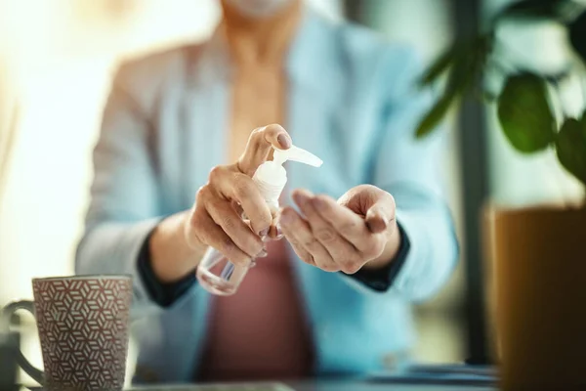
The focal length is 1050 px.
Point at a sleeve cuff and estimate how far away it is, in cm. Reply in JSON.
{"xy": [155, 284], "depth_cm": 107.9}
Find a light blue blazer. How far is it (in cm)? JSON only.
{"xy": [322, 121], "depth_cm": 148.7}
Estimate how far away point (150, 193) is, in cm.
144.3
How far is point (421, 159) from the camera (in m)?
1.387
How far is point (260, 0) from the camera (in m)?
1.460
